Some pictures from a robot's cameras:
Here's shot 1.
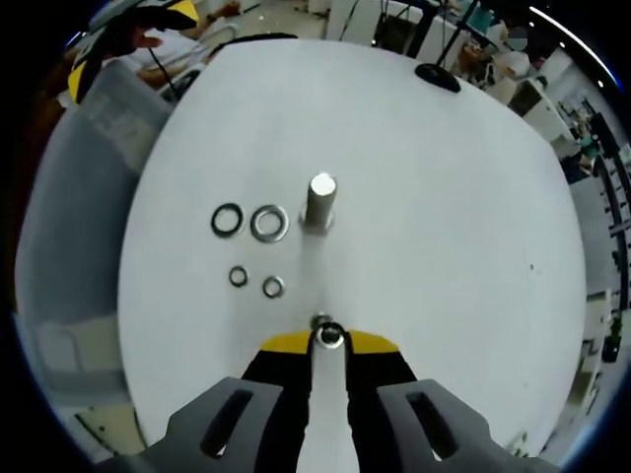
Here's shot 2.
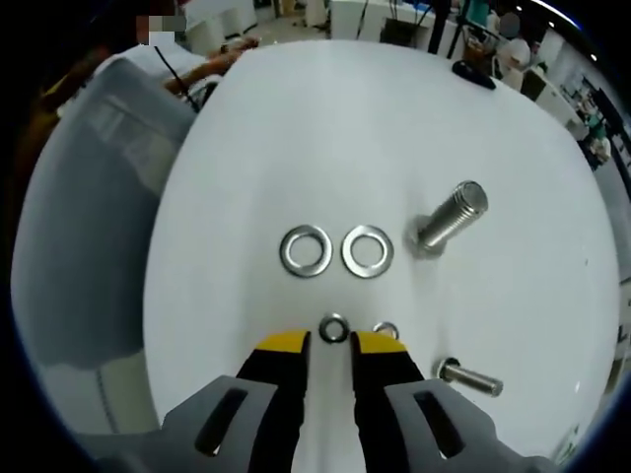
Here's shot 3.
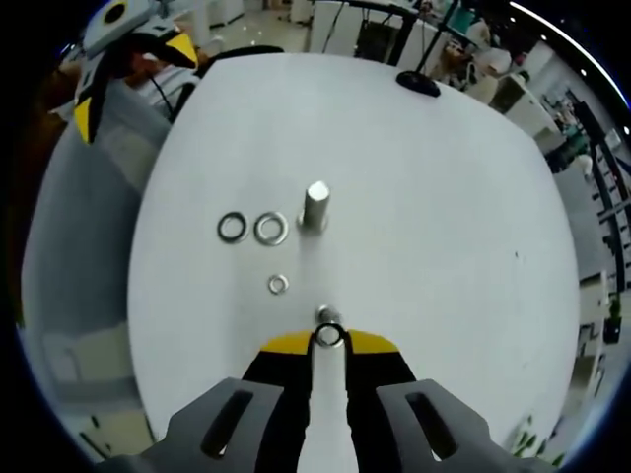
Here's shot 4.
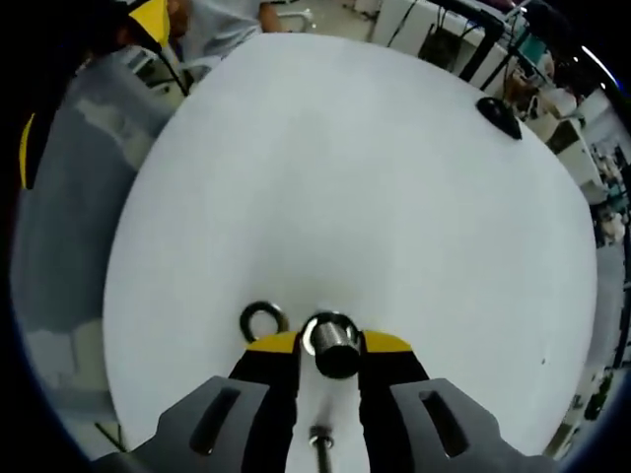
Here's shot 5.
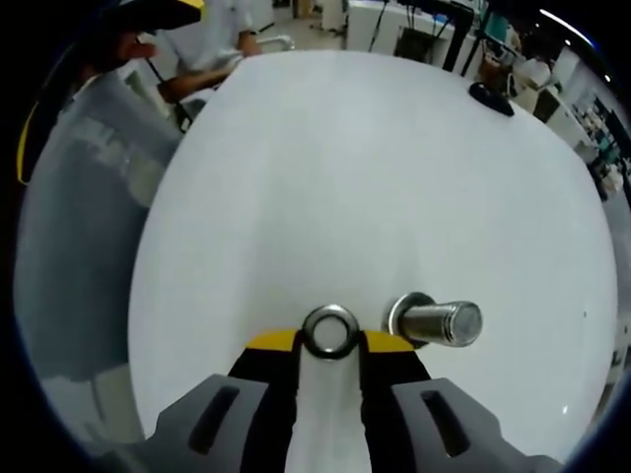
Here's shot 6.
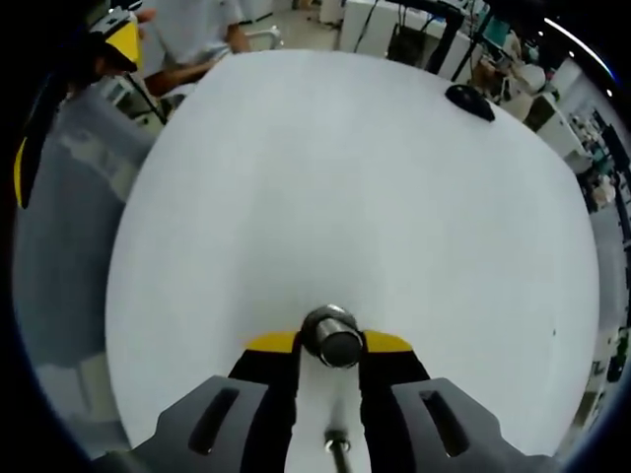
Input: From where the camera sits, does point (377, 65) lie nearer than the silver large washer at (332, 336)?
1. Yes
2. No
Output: 2
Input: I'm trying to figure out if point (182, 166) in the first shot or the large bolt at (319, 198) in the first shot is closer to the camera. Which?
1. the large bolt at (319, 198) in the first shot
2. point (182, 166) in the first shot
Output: 1
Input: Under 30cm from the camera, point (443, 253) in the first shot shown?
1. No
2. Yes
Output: 2
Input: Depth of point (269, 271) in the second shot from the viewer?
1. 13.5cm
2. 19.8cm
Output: 1
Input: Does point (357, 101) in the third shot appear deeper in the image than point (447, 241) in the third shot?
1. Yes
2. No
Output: 1
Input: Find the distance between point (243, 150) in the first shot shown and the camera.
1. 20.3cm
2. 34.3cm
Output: 1
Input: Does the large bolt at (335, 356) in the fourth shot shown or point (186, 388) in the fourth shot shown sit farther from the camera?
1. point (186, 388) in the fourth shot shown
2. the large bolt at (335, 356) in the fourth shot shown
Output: 1
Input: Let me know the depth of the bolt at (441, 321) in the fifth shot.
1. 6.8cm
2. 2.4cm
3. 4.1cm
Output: 1
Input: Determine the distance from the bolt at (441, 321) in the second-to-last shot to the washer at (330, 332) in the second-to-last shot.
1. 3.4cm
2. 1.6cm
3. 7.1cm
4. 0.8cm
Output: 3
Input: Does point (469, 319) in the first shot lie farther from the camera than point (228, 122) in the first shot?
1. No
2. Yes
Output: 1
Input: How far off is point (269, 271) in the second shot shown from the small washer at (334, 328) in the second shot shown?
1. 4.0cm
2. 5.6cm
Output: 2
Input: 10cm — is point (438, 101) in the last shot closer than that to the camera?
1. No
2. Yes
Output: 1
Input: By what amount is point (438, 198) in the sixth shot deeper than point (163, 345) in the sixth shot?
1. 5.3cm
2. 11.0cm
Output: 1
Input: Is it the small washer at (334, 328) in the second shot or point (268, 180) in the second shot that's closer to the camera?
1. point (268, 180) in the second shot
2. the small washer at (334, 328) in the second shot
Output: 2
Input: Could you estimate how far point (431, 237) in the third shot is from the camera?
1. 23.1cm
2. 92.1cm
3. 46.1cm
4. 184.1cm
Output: 1
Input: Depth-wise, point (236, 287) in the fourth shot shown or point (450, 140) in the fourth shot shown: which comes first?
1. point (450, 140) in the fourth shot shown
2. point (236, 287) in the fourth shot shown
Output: 2
